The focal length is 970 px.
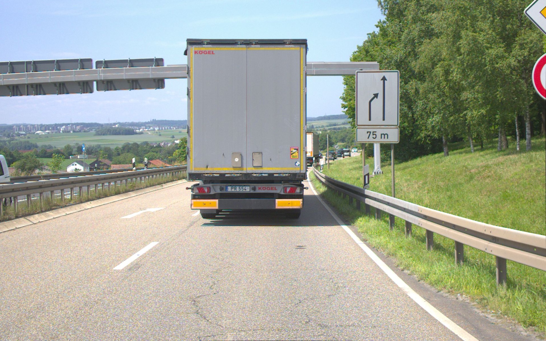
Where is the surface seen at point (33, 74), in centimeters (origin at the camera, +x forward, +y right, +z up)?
(5574, -1363, 528)

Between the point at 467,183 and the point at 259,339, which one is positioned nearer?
the point at 259,339

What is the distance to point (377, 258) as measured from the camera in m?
14.6

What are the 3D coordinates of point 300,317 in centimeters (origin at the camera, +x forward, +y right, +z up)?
(918, 28, -141)

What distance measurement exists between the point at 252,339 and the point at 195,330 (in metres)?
0.58

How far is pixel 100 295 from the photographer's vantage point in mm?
10641

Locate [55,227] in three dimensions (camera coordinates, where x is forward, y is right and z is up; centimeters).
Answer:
(2093, -463, -128)

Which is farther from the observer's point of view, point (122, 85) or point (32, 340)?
point (122, 85)

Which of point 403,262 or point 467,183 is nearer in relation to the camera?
point 403,262

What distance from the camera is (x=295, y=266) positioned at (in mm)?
13477

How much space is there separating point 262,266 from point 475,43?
26.7 meters

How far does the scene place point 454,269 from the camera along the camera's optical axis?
11333 millimetres

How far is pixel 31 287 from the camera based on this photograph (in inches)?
444

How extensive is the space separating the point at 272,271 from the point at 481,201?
1571 centimetres

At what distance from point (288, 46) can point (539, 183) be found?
983cm

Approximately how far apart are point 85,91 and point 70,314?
159 ft

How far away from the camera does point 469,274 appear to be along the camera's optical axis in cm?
1108

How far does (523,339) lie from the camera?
8.18 meters

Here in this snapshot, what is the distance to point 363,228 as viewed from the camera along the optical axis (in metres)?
20.4

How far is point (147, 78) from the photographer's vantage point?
5530 cm

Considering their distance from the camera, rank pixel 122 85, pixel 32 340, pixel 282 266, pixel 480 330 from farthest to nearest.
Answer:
1. pixel 122 85
2. pixel 282 266
3. pixel 480 330
4. pixel 32 340

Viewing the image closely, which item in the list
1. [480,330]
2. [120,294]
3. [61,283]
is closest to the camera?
[480,330]

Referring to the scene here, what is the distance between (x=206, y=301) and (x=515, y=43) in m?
32.6
